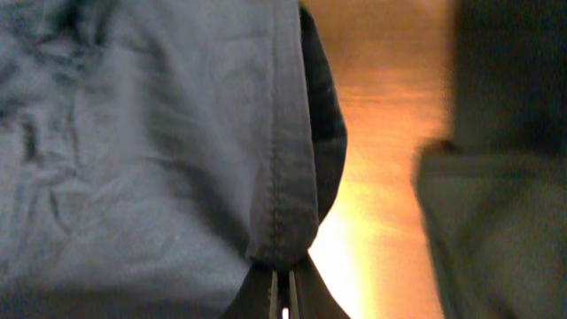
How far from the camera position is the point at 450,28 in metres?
0.22

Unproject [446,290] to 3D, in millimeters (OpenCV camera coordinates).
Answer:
(128, 102, 221)

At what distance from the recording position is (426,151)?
230mm

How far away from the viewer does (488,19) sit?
20.4cm

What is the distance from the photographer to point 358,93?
0.792 ft

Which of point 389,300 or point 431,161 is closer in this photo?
point 431,161

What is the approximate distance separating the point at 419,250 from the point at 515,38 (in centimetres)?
17.2

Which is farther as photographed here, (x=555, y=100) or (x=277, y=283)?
(x=555, y=100)

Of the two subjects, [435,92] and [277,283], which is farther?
[435,92]

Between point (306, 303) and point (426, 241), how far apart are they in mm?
215

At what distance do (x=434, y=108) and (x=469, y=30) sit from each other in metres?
0.06

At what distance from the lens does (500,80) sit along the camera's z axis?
8.00 inches

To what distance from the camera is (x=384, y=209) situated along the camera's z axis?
0.24m

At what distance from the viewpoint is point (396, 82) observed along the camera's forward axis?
0.769 feet

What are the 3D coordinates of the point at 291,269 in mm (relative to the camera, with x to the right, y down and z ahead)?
(3, 29, 74)

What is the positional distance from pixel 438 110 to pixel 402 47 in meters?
0.06

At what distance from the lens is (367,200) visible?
0.25m

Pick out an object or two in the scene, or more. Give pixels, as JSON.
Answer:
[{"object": "blurred dark mass", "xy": [496, 195]}, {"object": "blue cloth", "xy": [133, 133]}]
